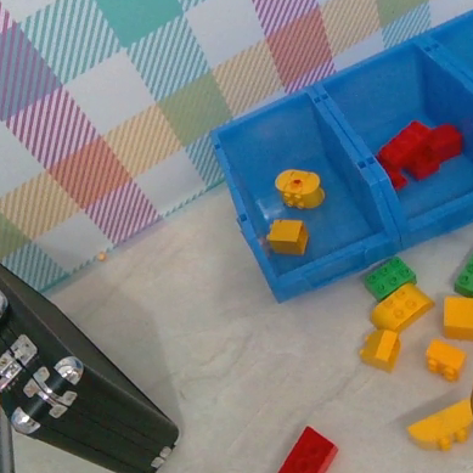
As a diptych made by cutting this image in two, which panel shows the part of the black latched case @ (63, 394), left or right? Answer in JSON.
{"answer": "left"}

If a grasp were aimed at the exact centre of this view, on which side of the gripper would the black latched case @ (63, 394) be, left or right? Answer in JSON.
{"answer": "left"}

